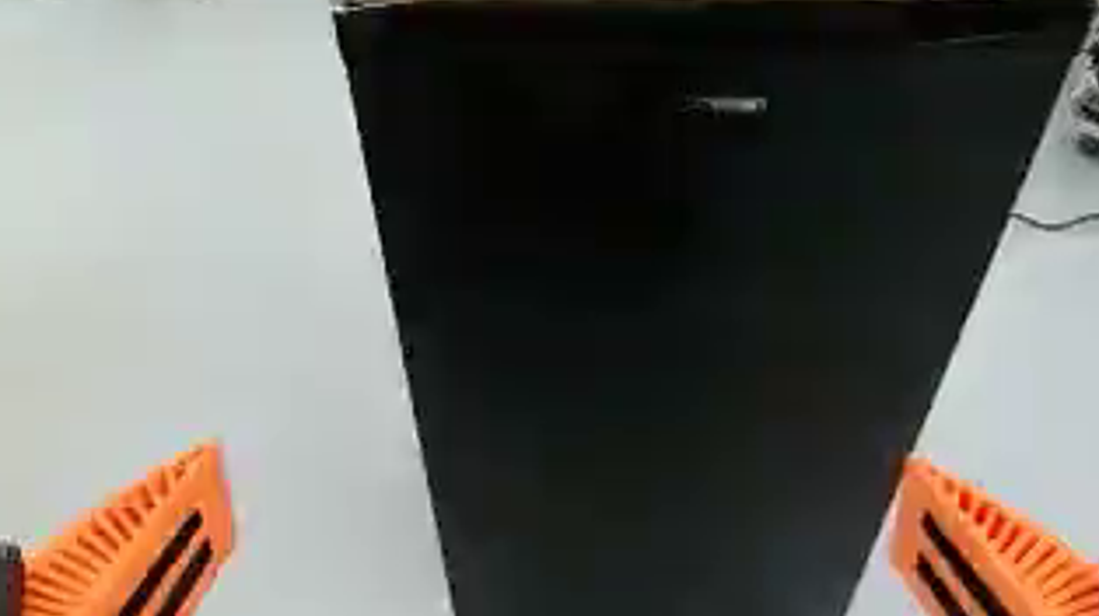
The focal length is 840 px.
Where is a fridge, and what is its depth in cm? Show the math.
Location: (663, 330)
Edge pixels: (379, 241), (999, 241)
Apparent span = 999 - 379 = 620 px
True span ~ 46.6 cm
Depth = focal length * true span / apparent span = 840 * 46.6 / 620 = 63.1 cm
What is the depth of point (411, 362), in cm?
71.0
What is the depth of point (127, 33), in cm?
241.3
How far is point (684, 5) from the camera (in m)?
0.526
